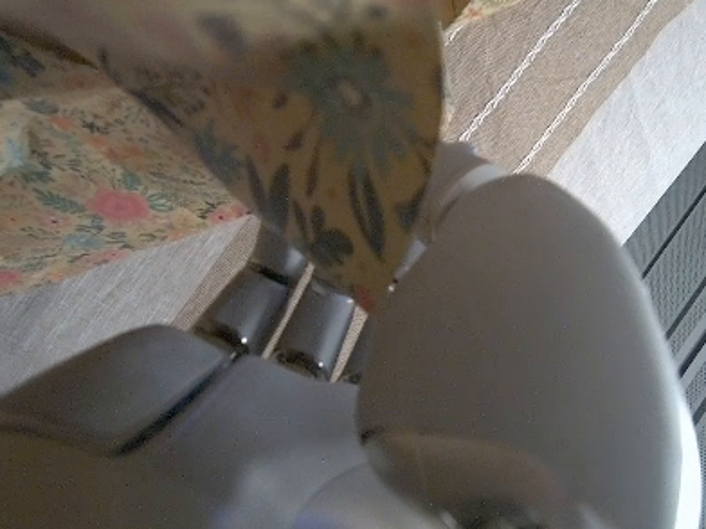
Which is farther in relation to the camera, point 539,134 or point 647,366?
point 539,134

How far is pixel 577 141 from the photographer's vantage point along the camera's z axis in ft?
2.137

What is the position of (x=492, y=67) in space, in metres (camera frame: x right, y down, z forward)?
(0.202, -0.260, 0.561)

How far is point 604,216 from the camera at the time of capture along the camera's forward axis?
2.398 ft

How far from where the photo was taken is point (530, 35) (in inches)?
22.35

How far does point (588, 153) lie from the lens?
66.8 centimetres

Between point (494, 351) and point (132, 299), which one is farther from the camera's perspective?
point (132, 299)

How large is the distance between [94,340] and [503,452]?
20.95 inches

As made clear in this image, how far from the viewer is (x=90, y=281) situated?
474 mm

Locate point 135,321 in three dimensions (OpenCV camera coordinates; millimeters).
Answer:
(-239, 61, 499)

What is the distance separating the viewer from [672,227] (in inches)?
54.96

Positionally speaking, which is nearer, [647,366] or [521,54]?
[647,366]

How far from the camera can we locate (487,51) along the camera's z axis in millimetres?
552

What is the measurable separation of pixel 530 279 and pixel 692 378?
4.832 feet

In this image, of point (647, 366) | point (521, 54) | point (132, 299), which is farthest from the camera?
point (521, 54)

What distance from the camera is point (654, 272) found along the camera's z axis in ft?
4.418

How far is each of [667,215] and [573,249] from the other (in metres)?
1.817

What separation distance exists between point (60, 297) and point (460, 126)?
509 mm

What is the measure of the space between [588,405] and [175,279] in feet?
1.687

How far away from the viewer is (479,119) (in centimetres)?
57.7

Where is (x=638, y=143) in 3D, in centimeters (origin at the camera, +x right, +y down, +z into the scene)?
(55.3, -21.9, 70.7)

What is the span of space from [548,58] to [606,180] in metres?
0.261

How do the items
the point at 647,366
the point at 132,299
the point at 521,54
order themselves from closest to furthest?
the point at 647,366
the point at 132,299
the point at 521,54
